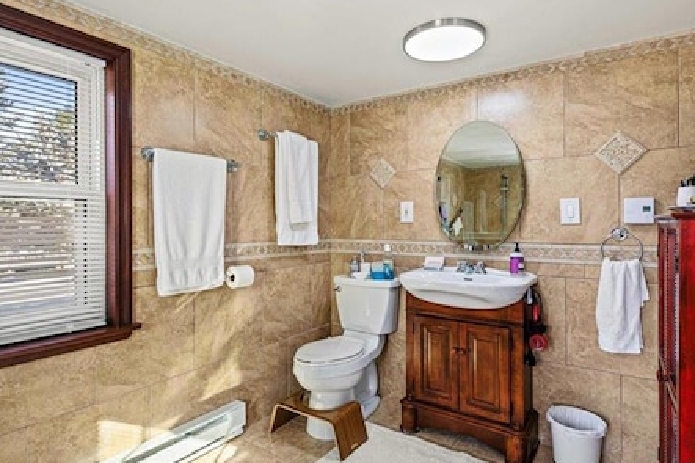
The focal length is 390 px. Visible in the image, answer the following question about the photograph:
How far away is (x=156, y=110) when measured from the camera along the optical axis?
1.94 meters

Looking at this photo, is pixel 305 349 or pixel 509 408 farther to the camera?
pixel 305 349

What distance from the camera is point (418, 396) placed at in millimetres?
2296

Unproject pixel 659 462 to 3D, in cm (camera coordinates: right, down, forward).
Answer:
(145, 107, 183)

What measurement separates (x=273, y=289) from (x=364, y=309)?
0.61 m

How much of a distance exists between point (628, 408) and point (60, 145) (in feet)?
9.57

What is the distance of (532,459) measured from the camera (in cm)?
206

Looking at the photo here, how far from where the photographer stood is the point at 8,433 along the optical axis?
1.49 m

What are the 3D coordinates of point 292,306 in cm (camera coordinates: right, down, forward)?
(-37, 51, 269)

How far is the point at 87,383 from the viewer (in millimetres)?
1699

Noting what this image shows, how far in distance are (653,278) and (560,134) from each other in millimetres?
853

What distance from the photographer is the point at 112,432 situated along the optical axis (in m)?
1.79

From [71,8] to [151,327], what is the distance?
1446mm

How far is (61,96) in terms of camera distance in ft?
5.51

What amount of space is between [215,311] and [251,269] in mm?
305

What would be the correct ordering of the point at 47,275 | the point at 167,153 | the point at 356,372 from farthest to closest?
the point at 356,372 → the point at 167,153 → the point at 47,275

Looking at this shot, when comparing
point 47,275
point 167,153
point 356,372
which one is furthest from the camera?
point 356,372

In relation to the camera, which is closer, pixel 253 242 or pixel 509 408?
pixel 509 408

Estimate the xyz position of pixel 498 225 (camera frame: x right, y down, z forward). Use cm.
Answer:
(89, -4, 230)

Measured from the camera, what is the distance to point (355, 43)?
1983 mm

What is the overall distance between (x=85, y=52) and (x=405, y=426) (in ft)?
8.25

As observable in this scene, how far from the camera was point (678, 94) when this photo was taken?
1.85 metres
